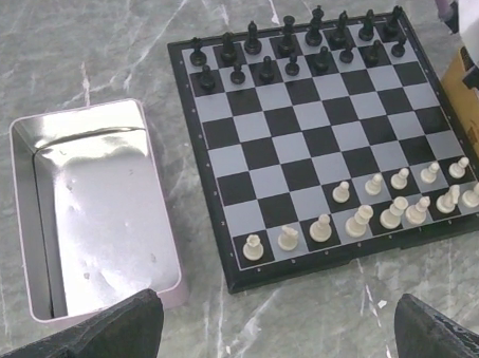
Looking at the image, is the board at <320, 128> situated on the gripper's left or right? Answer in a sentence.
With the gripper as reference, the board at <320, 128> sits to the right.

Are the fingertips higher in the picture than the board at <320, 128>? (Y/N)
N.

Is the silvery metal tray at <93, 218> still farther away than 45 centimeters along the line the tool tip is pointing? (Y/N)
N.

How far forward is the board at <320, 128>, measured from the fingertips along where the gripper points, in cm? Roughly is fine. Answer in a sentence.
The axial distance from the jaws to the board at <320, 128> is 31 centimeters.

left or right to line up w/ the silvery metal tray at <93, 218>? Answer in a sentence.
The side of the gripper that the silvery metal tray at <93, 218> is on is the left.

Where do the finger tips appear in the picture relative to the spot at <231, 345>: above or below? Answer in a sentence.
The finger tips appear above the spot at <231, 345> in the picture.

